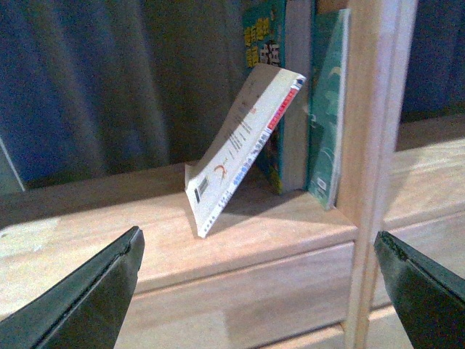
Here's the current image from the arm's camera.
If an outpainting tool extended the scene outward past the paperback, away from the teal books, which border would grow, right or left?
Answer: Left.
If the teal books were knocked directly away from the paperback, would it slide toward the right or left edge of the picture?
Answer: Right.
